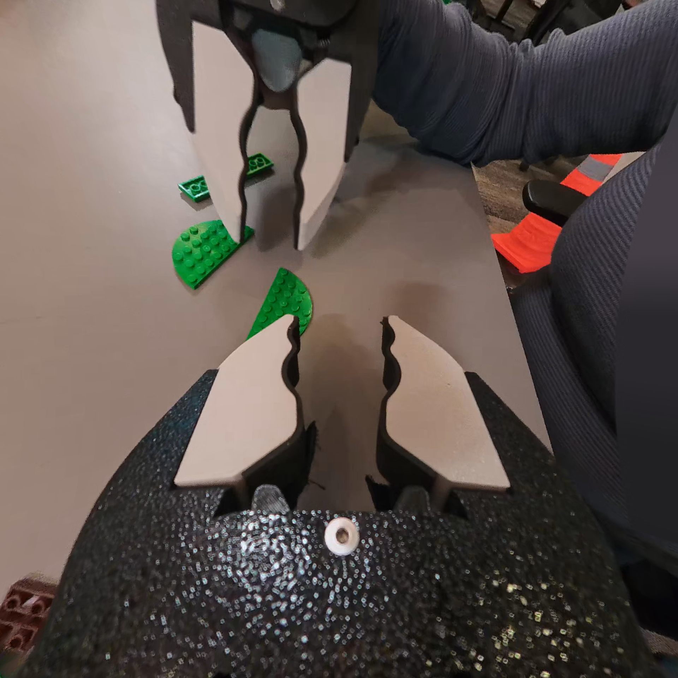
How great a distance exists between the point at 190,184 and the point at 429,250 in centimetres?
20.2

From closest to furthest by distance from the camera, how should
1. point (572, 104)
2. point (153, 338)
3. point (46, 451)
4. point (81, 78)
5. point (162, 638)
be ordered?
point (162, 638) < point (46, 451) < point (153, 338) < point (81, 78) < point (572, 104)

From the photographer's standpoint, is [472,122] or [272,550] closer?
[272,550]

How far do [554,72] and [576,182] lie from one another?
1301mm

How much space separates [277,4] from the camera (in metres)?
0.12

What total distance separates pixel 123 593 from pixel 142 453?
30mm

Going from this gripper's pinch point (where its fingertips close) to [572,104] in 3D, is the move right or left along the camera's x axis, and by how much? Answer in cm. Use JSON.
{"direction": "right", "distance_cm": 22.1}

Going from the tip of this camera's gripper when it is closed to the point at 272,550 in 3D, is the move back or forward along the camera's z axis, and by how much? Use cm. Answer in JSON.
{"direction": "back", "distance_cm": 9.6}

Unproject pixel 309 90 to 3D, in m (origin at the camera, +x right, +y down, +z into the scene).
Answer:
(-0.014, -0.122, 0.140)

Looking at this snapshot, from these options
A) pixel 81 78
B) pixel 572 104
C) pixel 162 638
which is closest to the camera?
pixel 162 638

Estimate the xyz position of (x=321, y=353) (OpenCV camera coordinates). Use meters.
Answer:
(-0.012, 0.009, 0.185)

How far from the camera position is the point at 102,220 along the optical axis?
178mm

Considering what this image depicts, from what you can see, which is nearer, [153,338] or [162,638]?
[162,638]

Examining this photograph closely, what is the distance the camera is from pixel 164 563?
4.6 cm

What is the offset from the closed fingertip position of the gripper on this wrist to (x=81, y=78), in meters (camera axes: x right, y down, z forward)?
(-0.202, -0.195, 0.080)

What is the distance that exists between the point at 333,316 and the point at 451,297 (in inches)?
4.38

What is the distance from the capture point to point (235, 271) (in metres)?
0.19

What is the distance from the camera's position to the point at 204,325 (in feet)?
0.56

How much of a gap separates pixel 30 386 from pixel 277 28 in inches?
8.03

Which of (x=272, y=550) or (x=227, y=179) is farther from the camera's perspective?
(x=227, y=179)

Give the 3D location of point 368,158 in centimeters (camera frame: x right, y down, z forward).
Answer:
(3.1, -18.8, 29.6)

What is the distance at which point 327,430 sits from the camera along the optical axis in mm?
165

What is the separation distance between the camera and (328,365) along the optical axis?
0.18 m

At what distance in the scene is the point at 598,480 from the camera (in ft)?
0.81

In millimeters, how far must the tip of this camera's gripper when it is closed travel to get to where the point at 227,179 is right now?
96

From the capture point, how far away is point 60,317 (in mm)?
148

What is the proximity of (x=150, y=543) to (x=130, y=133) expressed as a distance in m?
0.28
